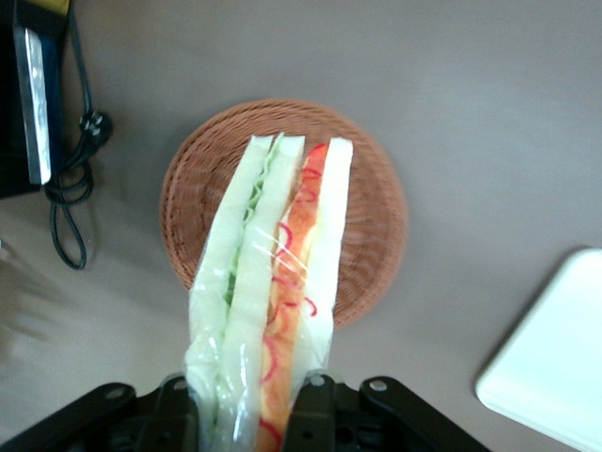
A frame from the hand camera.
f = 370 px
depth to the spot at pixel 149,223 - 501 millimetres.
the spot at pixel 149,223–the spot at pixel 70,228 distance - 118 millimetres.
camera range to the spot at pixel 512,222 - 451 millimetres.
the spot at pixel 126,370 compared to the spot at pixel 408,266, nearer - The spot at pixel 408,266.
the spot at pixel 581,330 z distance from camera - 475 millimetres.
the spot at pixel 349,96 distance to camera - 429 millimetres.
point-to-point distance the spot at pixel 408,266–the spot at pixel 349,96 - 227 millimetres.
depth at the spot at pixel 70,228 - 512 millimetres.
